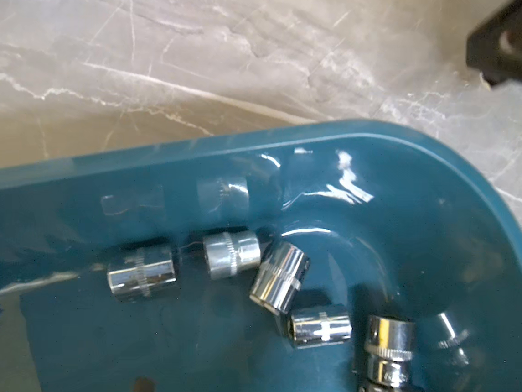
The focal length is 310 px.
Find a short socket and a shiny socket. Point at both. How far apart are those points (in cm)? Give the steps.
Short socket: pixel (232, 253), depth: about 12.6 cm
Shiny socket: pixel (141, 272), depth: about 11.9 cm
Offset in the image plane: about 3.6 cm
Depth offset = 12.6 - 11.9 = 0.7 cm
Straight-line distance = sqrt(offset in the image plane^2 + depth offset^2) = sqrt(3.6^2 + 0.7^2) = 3.7 cm
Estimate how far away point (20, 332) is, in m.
0.127
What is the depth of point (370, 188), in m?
0.115
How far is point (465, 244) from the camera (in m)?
0.101
